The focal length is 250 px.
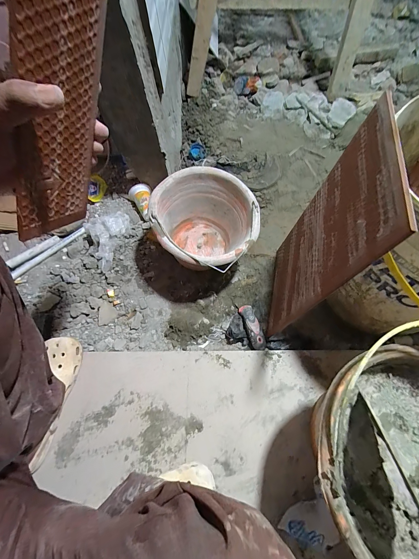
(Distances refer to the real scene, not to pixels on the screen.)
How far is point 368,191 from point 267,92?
1007mm

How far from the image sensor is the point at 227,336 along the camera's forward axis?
602 millimetres

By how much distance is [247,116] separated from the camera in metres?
1.014

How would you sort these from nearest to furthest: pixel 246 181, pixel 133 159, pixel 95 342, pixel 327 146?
pixel 95 342
pixel 133 159
pixel 246 181
pixel 327 146

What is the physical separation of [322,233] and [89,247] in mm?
600

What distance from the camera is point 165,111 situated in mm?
686

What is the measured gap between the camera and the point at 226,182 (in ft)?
2.032

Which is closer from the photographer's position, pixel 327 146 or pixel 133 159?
pixel 133 159

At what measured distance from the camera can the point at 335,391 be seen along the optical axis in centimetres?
32.9

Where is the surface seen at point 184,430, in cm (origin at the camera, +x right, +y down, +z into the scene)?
(-4.9, 29.6, 48.9)

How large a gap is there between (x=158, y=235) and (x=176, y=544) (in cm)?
45.8

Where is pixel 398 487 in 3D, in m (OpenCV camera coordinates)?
(0.245, 0.269, 0.324)

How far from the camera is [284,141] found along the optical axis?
3.039ft

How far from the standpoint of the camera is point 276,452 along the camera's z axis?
47.6 cm

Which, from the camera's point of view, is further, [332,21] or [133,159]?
[332,21]

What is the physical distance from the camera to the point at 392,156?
28.1 centimetres

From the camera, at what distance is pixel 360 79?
44.13 inches

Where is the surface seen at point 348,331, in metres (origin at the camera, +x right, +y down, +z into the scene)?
(0.308, 0.115, 0.555)

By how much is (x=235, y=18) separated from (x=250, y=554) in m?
1.874

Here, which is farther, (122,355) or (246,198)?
(246,198)

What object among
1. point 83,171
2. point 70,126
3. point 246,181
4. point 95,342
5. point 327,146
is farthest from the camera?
point 327,146

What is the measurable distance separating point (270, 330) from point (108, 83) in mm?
620

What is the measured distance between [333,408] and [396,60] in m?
1.538
